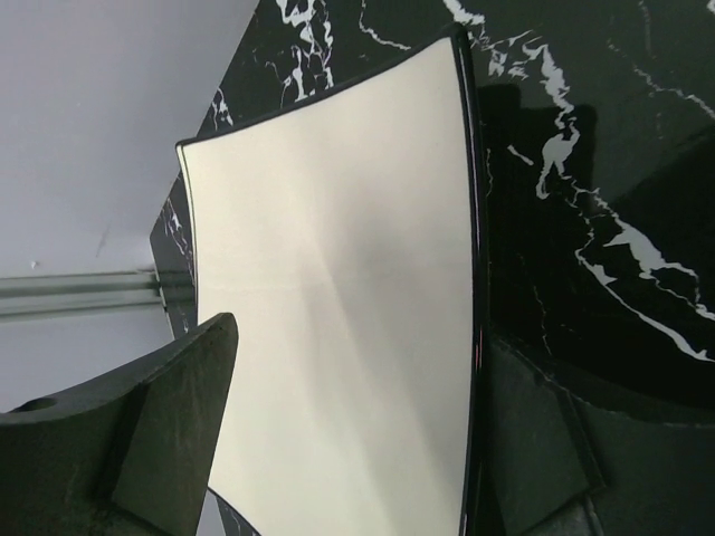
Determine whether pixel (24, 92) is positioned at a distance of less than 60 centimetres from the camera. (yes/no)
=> Yes.
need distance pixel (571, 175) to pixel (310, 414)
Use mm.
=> 144 millimetres.
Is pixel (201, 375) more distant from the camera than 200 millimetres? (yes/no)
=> No.
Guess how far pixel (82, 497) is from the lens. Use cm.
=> 6.6 centimetres.
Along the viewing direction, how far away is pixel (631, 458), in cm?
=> 6.2 centimetres.
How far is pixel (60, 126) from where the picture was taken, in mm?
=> 282 millimetres.
